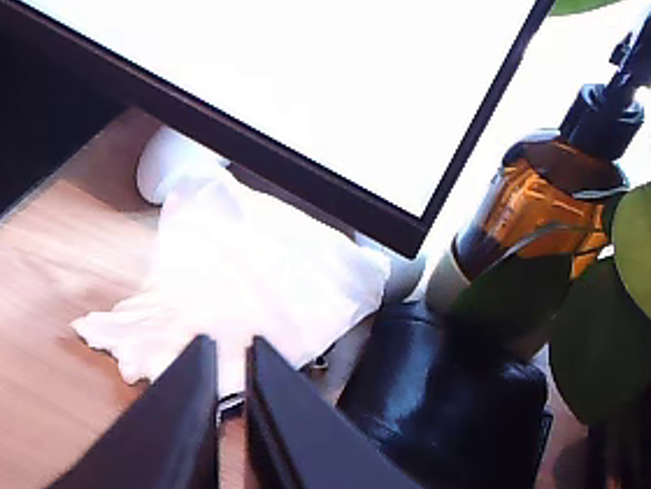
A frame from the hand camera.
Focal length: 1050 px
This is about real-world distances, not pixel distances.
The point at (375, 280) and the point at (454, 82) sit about 133mm from each other.
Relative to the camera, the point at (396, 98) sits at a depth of 394mm.
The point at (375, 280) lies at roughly 492mm from the camera.
